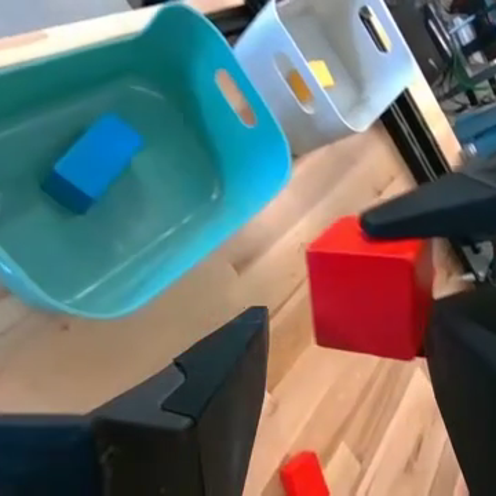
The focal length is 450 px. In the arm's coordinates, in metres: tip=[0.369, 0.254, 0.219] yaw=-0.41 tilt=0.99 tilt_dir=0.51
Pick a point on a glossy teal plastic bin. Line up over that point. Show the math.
Glossy teal plastic bin: at (76, 248)
Going straight down, the gripper lands at: (75, 390)
Error right in the image ≈ -0.017 m
Error up in the image ≈ 0.086 m
Image right, in the arm's axes = (cos(yaw), sin(yaw)) = (cos(-0.41), sin(-0.41)) = (0.917, -0.399)
Image up, in the arm's axes = (-sin(yaw), cos(yaw)) = (0.399, 0.917)
Move = error right × image right + error up × image up = -0.017 × (0.917, -0.399) + 0.086 × (0.399, 0.917) = (0.019, 0.086) m
New position = tip + move = (0.369, 0.254) + (0.019, 0.086) = (0.388, 0.340) m
Length of the move = √(0.019² + 0.086²) = 0.088 m
Lined up before the move (within 0.02 m)? 0.088 ≥ 0.02, so no
